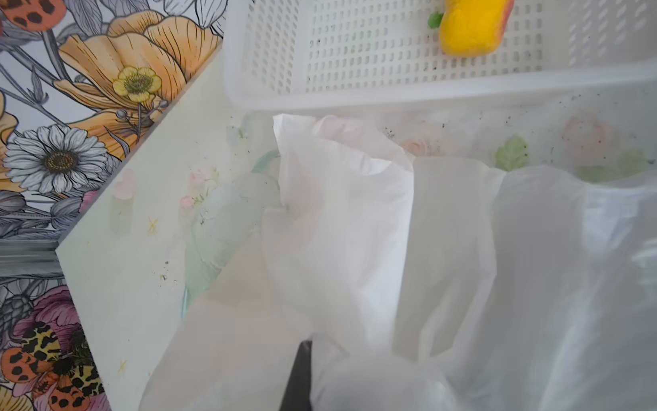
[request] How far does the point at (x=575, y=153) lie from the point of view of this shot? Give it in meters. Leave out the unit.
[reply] 0.265
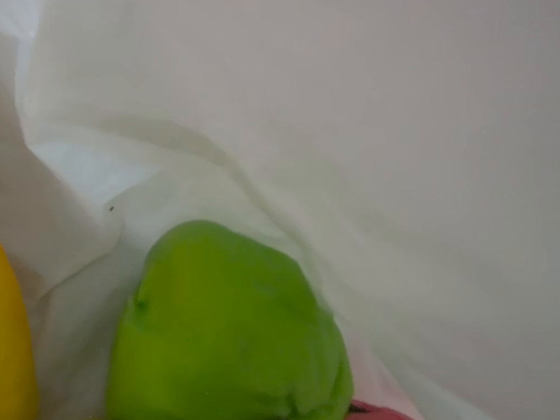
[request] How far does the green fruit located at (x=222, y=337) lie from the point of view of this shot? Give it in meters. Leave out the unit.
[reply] 0.092
